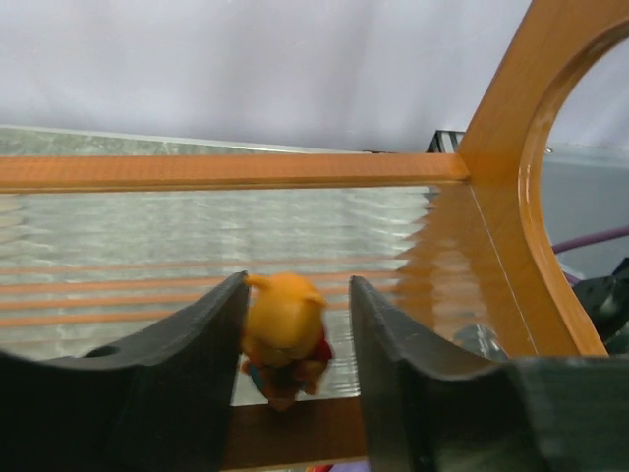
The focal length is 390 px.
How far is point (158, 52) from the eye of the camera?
1.296 feet

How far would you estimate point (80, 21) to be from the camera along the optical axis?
1.218 ft

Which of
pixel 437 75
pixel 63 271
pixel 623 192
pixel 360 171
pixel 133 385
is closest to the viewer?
pixel 133 385

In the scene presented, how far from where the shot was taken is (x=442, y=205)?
233mm

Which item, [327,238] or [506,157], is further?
[327,238]

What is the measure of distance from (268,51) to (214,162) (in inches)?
10.05

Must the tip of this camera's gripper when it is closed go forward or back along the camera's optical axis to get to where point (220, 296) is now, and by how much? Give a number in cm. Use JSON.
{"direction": "back", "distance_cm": 3.1}

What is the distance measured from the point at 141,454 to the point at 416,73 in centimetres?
43.2

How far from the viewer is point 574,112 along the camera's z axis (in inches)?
17.81

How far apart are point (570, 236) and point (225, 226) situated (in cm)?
35.4

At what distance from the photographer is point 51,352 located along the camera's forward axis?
0.935 feet

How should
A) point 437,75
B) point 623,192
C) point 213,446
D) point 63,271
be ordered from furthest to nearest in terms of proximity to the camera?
point 623,192 → point 437,75 → point 63,271 → point 213,446

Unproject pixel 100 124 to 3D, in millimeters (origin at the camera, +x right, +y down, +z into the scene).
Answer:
(-259, -139, 464)

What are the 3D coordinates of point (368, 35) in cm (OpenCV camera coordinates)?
(5.5, -20.2, 38.1)

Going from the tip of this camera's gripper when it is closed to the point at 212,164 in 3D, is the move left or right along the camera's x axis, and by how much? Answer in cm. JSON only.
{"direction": "left", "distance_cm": 4.4}

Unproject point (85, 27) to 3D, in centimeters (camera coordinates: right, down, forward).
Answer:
(-22.4, -20.9, 37.5)

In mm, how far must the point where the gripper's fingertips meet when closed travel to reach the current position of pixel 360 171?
76

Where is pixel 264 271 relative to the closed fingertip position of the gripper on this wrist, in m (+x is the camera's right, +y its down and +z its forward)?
(-0.037, 0.012, 0.191)

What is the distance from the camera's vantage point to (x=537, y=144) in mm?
159

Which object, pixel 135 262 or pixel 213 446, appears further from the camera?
pixel 135 262

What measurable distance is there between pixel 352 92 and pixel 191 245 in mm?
243

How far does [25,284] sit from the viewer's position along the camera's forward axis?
31.3cm

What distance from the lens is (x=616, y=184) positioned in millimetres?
450

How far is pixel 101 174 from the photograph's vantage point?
18.3cm

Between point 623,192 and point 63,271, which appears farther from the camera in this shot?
point 623,192

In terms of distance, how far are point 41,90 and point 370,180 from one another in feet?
1.425

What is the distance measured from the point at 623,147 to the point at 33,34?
694 mm
